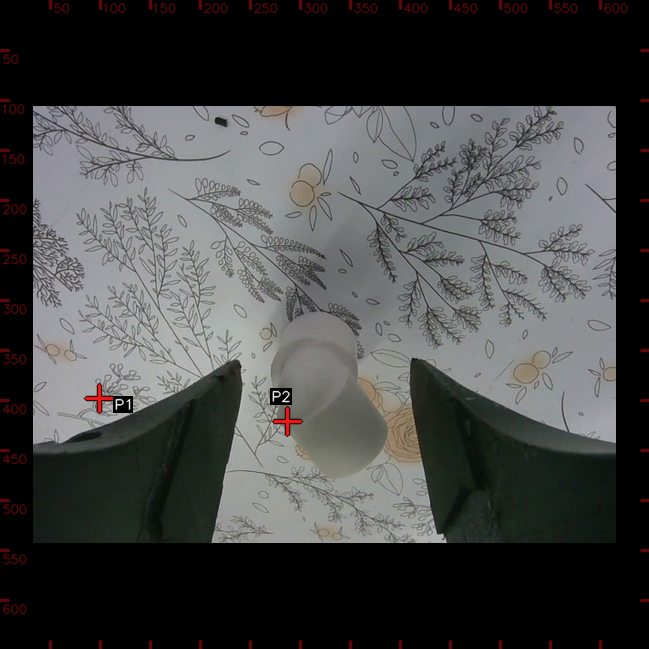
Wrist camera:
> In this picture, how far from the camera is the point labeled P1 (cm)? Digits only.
19.3
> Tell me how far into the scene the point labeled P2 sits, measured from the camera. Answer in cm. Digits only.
12.7
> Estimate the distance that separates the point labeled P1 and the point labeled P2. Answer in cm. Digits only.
12.9
